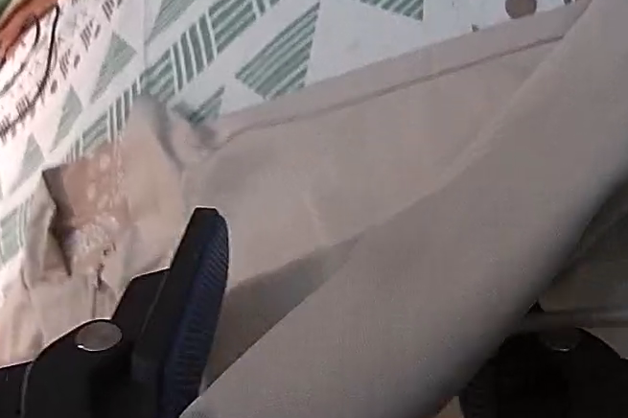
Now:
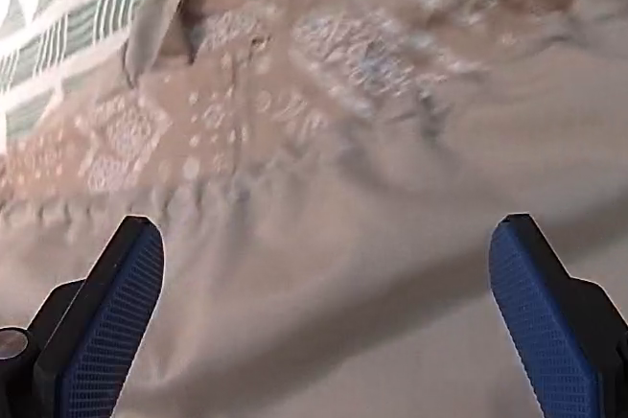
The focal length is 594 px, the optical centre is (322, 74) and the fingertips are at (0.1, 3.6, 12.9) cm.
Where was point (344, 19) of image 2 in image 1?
[157, 229]
